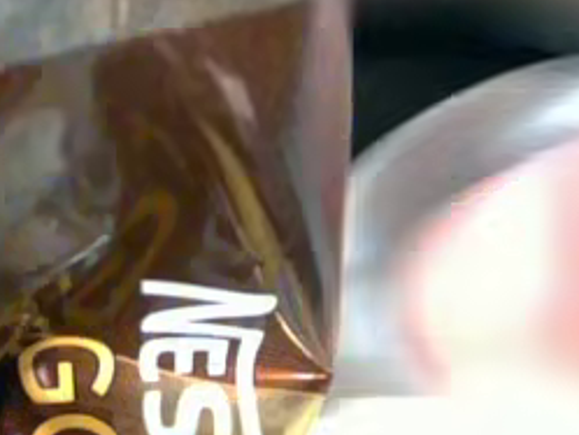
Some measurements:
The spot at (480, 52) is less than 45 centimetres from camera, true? Yes
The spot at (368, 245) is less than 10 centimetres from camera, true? No
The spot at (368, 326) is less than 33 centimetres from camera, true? Yes
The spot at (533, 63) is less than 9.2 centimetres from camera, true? No
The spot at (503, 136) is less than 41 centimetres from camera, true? Yes
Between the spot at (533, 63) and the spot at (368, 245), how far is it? 66 millimetres
